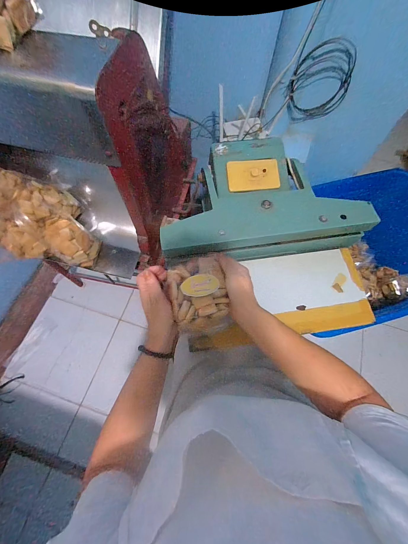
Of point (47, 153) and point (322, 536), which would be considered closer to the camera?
point (322, 536)

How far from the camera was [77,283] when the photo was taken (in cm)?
120.8

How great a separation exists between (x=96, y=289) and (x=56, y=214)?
0.69 metres

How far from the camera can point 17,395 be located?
1.03 meters

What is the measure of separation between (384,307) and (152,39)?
4.151 ft

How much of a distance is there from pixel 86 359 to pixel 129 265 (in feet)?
2.18

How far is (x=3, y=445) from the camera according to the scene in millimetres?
852

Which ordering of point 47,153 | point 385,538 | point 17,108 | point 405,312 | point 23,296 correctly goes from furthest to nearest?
point 23,296 → point 405,312 → point 47,153 → point 17,108 → point 385,538

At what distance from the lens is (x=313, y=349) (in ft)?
1.23

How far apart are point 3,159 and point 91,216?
0.26 metres

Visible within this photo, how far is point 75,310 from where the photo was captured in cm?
120.4

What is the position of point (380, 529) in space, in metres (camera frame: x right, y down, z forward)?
(0.126, 0.183, 0.167)

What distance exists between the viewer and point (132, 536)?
19.8 cm

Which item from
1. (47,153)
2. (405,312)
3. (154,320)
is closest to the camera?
(154,320)

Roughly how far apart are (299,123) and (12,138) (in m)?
0.91

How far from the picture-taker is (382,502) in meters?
0.18

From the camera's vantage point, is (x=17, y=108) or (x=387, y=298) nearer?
(x=17, y=108)

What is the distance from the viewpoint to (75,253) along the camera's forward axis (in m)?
0.60

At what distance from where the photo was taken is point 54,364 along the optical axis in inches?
44.01

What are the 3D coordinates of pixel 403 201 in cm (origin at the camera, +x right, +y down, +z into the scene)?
(86.8, -30.7, 102.3)

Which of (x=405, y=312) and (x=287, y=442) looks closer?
(x=287, y=442)

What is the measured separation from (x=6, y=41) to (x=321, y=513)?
2.098 ft

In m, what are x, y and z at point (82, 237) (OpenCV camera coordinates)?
(-0.310, -0.087, 0.600)
